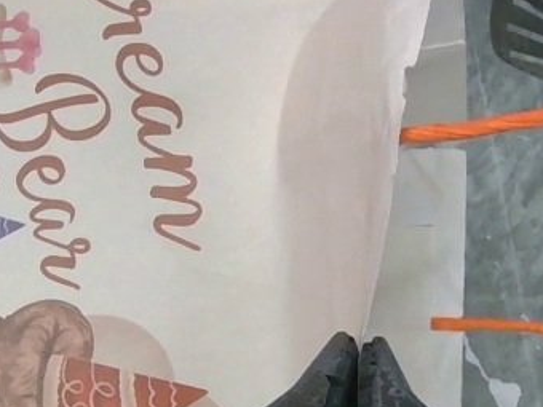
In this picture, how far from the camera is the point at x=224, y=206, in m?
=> Roughly 0.335 m
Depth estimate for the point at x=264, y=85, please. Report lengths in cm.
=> Roughly 33.8 cm
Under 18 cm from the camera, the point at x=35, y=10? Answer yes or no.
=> No
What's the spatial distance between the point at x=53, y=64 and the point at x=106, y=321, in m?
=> Roughly 0.127 m
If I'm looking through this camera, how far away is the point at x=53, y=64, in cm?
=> Roughly 35.4 cm
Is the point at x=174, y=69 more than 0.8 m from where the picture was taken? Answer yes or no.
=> No
